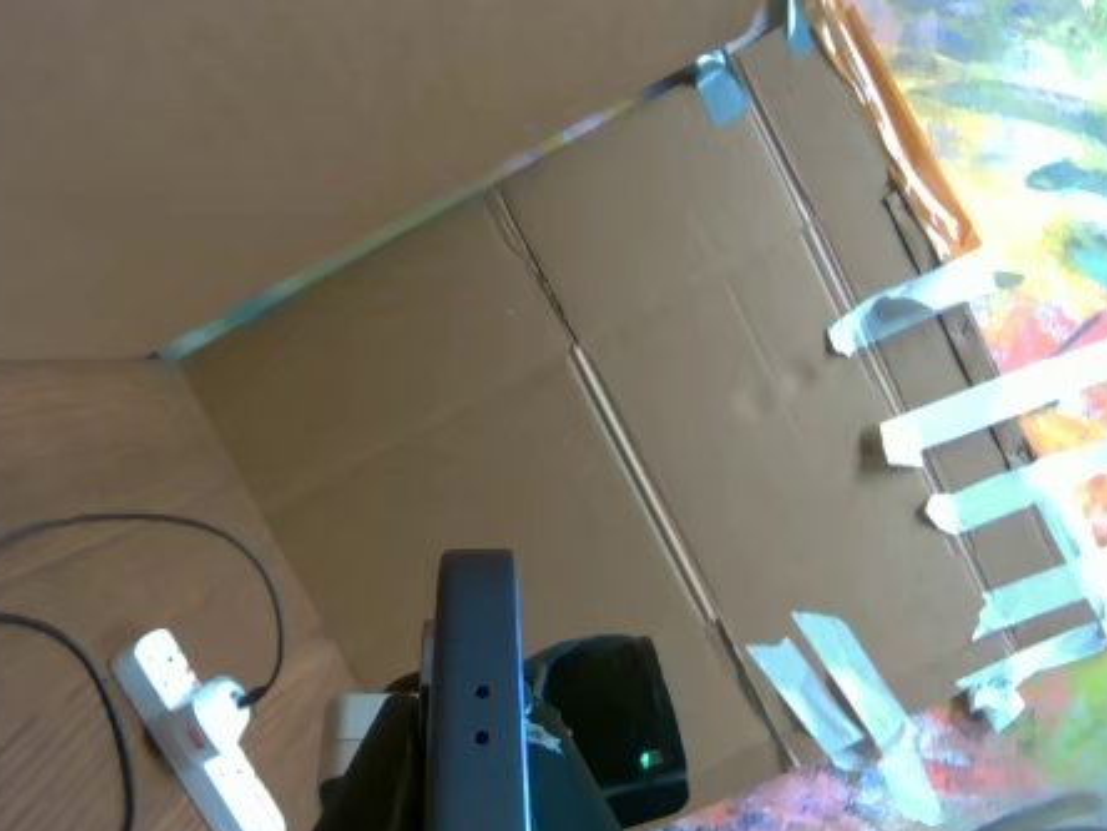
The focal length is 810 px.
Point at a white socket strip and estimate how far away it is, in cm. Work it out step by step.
Pixel: (193, 734)
Endpoints: (176, 770), (243, 727)
Apparent size = sqrt((243 - 176)^2 + (770 - 727)^2) = 80 px
True size: about 6.0 cm
Depth = focal length * true size / apparent size = 810 * 6.0 / 80 = 60.8 cm
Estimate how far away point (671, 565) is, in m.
1.00
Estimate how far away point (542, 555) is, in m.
1.01
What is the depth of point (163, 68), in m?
0.40
